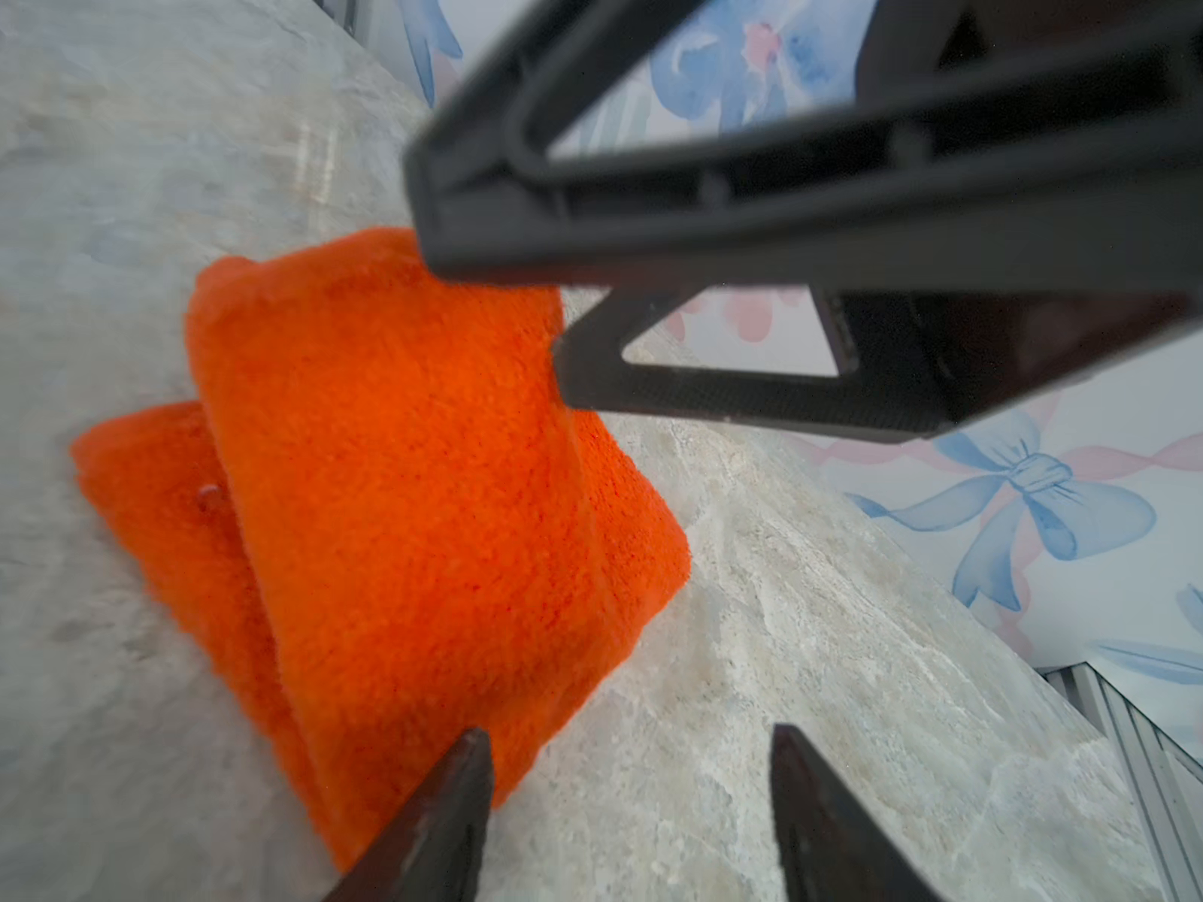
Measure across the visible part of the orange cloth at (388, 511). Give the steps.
Real size ~ 10.1 cm
Edges: (199, 641), (558, 396)
Apparent size = sqrt((558 - 199)**2 + (641 - 396)**2) = 435 px
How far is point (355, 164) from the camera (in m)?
0.258
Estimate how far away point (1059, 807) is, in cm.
27.0
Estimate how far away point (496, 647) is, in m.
0.112
